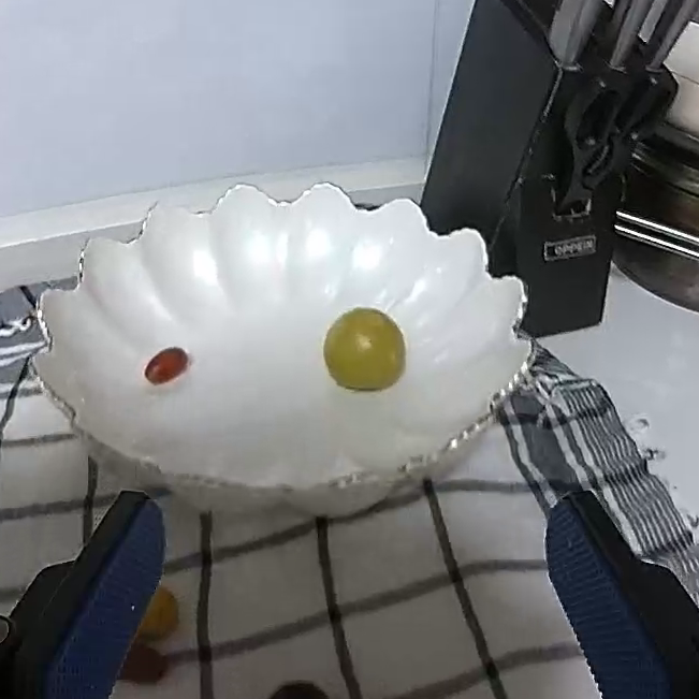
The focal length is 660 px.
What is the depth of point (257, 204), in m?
0.478
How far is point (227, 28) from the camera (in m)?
0.449
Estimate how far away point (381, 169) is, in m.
0.557
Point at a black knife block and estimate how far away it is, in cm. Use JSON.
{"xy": [504, 149], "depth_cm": 39.8}
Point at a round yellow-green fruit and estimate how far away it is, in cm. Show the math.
Location: (366, 343)
Edges: (364, 307), (364, 391)
Span in the image = 391 − 307 = 84 px
True span ≈ 4.9 cm
Depth = focal length × true span / span in the image = 660 × 4.9 / 84 = 38.5 cm
